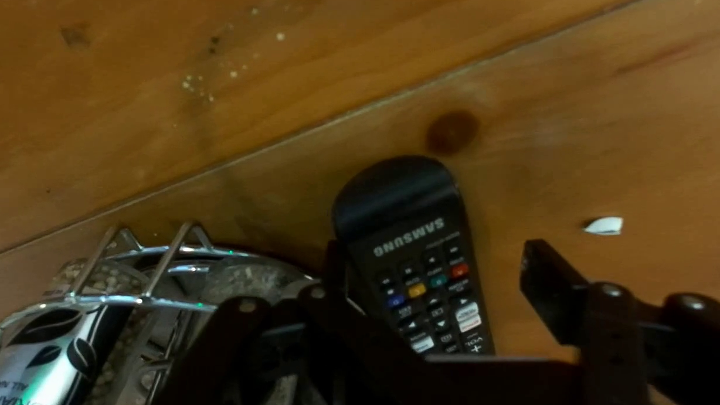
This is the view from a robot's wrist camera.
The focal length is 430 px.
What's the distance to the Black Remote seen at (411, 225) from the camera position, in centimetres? It's roughly 14.9cm from the lens.
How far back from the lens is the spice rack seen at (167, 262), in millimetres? I'd estimate 144mm.
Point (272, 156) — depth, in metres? About 0.153m from the camera.
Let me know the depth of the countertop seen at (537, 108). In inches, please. That's 5.2in.
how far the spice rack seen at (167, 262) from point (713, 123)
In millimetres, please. The distance is about 179mm.
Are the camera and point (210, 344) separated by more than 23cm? no
